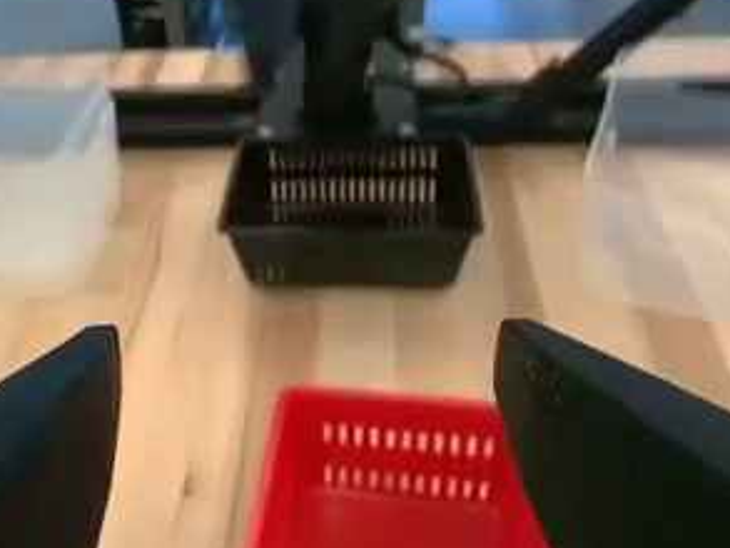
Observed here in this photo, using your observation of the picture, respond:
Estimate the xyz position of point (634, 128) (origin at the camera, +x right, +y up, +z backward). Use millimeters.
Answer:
(201, 112, -648)

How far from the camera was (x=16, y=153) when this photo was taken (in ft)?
1.97

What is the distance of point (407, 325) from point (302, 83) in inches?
9.90

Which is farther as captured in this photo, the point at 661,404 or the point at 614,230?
the point at 614,230

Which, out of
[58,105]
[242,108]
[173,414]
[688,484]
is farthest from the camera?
[242,108]

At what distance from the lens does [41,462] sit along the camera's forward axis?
0.07 meters

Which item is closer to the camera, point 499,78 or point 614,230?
point 614,230

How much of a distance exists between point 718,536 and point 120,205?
561 millimetres

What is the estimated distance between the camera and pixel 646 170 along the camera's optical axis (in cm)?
63.1

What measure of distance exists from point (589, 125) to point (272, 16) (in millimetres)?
348

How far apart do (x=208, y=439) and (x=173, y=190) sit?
0.24m

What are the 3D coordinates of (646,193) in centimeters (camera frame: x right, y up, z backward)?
(19.6, 5.9, -60.8)

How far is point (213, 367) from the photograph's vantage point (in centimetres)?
46.7

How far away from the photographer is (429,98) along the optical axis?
2.219 ft

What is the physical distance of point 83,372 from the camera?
86mm

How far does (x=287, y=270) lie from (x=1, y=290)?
0.629ft

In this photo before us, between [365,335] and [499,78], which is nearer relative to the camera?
[365,335]

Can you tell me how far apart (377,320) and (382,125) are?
194mm

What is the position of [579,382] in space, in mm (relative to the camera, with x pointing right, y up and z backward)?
(22, -11, -91)

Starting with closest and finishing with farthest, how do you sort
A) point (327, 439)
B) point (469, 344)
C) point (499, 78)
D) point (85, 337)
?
point (85, 337) < point (327, 439) < point (469, 344) < point (499, 78)

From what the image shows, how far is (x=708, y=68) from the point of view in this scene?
730mm

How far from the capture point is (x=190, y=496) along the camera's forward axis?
1.312 ft

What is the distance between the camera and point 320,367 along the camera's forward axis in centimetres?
47.0
